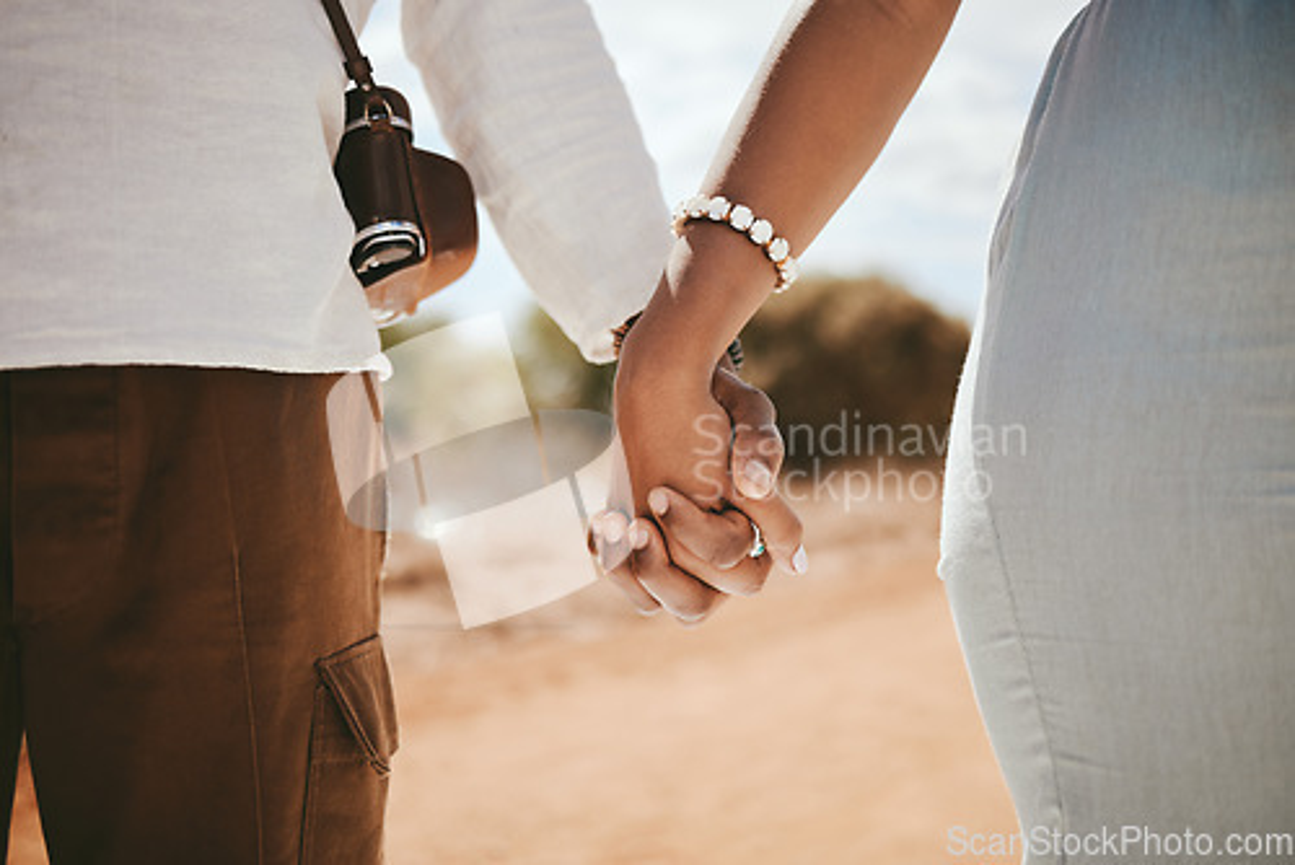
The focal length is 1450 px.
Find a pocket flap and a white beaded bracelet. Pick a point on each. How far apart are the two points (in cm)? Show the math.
Pocket flap: at (363, 697), depth ≈ 80.6 cm
White beaded bracelet: at (744, 229), depth ≈ 79.5 cm
Offset across the image ≈ 33.3 cm
Depth offset = 80.6 − 79.5 = 1.1 cm
Straight-line distance = √(offset across the image² + depth offset²) = √(33.3² + 1.1²) = 33.3 cm
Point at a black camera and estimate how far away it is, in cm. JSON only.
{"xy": [379, 185], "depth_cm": 85.3}
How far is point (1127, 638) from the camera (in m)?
0.638
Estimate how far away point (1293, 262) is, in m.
0.616
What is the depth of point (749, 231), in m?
0.795
